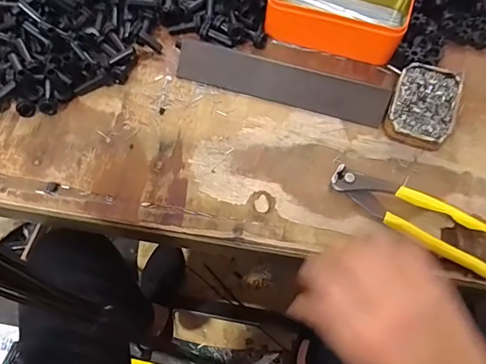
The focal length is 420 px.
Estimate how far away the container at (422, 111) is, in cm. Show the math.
Edge pixels: (436, 66), (411, 144)
True size ~ 8.3 cm
Size in pixels = sqrt((436 - 411)**2 + (144 - 66)**2) = 82 px
Depth = focal length * true size / size in pixels = 420 * 8.3 / 82 = 42.5 cm
